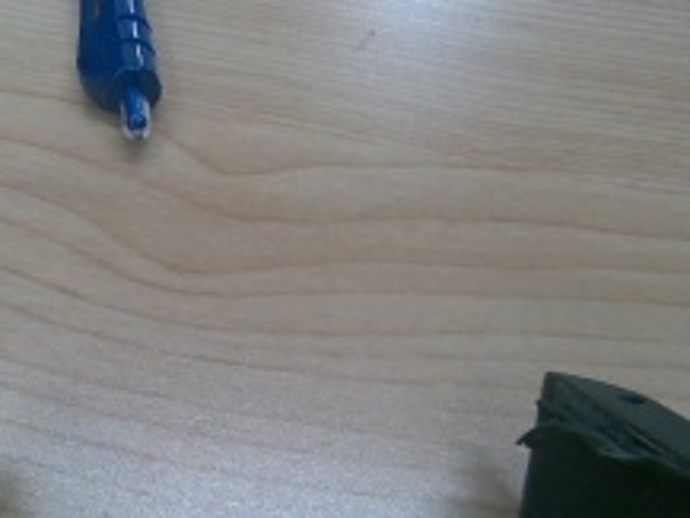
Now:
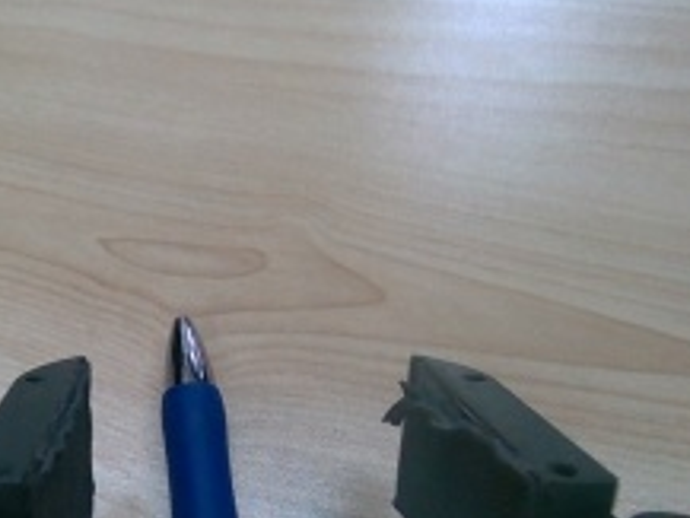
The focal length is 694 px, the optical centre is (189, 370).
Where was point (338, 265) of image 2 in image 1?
out of view
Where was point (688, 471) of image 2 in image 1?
out of view
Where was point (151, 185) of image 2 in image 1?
out of view
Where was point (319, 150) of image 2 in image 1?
out of view
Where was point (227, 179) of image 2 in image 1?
out of view
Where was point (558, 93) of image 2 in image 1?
out of view
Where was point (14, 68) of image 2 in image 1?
out of view
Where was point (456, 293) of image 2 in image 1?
out of view
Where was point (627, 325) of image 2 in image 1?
out of view
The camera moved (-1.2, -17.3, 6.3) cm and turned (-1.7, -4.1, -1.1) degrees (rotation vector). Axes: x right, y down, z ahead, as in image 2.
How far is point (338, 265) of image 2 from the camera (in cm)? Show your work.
In image 1: out of view, so can't triangulate
Estimated depth ≈ 14.8 cm
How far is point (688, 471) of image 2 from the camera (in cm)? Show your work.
In image 1: out of view, so can't triangulate
Estimated depth ≈ 12.3 cm
